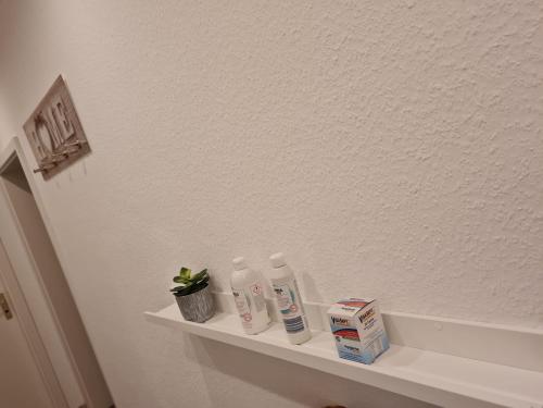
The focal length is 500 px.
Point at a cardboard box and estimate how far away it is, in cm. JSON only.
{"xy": [358, 330], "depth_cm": 85.9}
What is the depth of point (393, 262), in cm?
88.3
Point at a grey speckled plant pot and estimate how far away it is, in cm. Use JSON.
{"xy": [197, 306], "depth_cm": 124.0}
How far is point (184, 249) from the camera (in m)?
1.353
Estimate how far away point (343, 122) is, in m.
0.876
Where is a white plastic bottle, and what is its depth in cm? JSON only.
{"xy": [289, 300], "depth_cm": 98.3}
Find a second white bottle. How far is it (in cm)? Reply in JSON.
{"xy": [249, 297], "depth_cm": 108.2}
